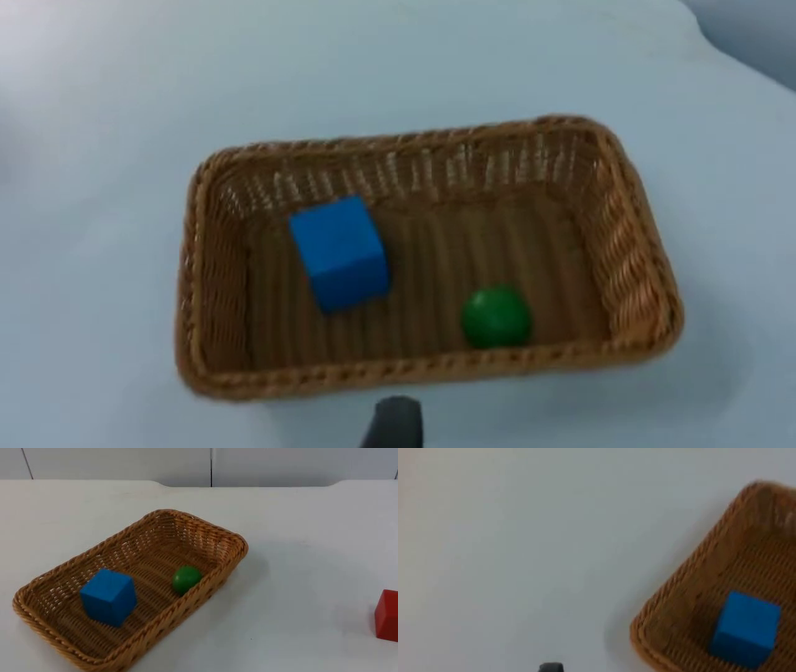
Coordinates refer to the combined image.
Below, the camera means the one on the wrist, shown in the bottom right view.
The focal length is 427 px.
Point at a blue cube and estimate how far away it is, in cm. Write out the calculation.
Position in the image: (746, 628)
Opposite edges: (734, 664), (757, 598)
Apparent span = √((757 − 734)² + (664 − 598)²) = 70 px
True span ≈ 7.3 cm
Depth = focal length × true span / apparent span = 427 × 7.3 / 70 = 44.5 cm
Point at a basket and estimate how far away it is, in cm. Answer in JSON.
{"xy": [656, 606], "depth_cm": 42.7}
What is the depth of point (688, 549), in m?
0.545
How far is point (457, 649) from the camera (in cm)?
46.7
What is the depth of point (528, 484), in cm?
60.9
